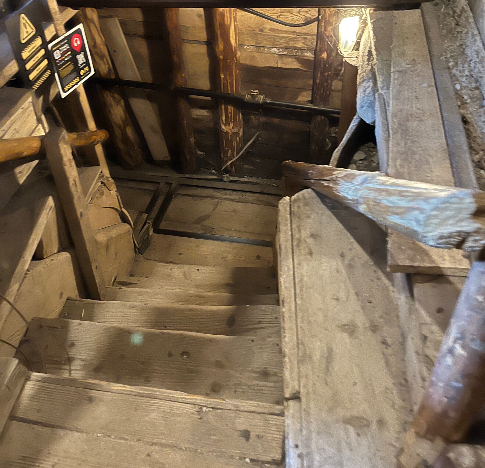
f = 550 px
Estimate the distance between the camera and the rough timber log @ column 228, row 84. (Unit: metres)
~3.97 metres

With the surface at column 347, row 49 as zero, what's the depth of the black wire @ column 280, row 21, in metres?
~0.57 metres

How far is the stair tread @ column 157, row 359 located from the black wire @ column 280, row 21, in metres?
~2.43 metres

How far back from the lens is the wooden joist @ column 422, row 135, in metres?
~2.16 metres

